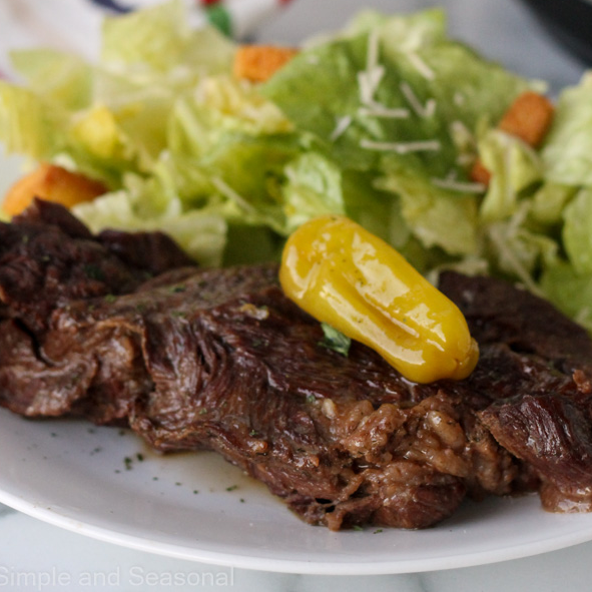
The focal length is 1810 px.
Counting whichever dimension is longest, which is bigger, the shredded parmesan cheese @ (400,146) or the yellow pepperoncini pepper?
the yellow pepperoncini pepper

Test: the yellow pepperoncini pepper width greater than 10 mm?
yes

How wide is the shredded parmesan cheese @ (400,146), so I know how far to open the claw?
3 mm

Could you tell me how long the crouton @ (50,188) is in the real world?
27 mm

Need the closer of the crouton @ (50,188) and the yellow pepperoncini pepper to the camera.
the yellow pepperoncini pepper

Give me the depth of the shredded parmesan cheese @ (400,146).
494 mm

